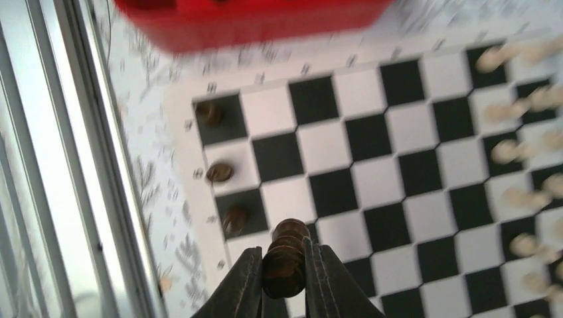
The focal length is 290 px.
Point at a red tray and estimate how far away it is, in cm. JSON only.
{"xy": [188, 26], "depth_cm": 17.2}
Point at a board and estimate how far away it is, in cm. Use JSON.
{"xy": [354, 137], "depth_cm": 22.7}
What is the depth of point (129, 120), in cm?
21.5
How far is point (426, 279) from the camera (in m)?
0.23
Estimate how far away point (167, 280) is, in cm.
22.0
